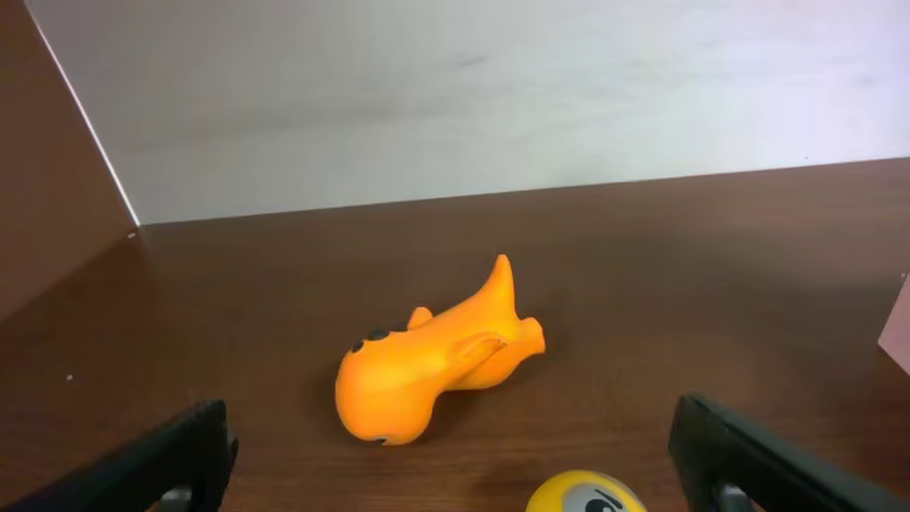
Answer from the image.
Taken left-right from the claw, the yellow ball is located 0.052 metres to the right.
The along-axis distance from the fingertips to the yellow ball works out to 0.060 metres.
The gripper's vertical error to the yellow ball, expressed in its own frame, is 0.102 metres down.
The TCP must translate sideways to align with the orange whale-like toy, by 0.002 metres to the right.
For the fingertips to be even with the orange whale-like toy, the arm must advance 0.158 metres.
